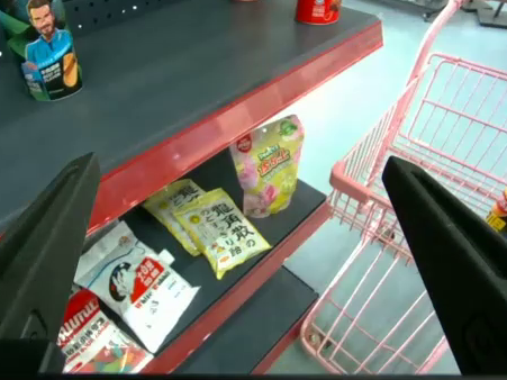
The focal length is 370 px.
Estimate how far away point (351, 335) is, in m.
1.05
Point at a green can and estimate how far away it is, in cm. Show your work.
Position in the image: (30, 16)
Edge pixels: (7, 42), (65, 22)
Size in pixels = √((65 − 7)² + (42 − 22)²) = 61 px
Real size ≈ 6.3 cm
Distance from the camera = focal length × real size ÷ size in pixels = 370 × 6.3 ÷ 61 = 38.2 cm
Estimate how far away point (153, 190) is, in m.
0.36
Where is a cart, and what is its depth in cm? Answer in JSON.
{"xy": [455, 127], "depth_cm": 178.7}
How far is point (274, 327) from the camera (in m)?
1.00
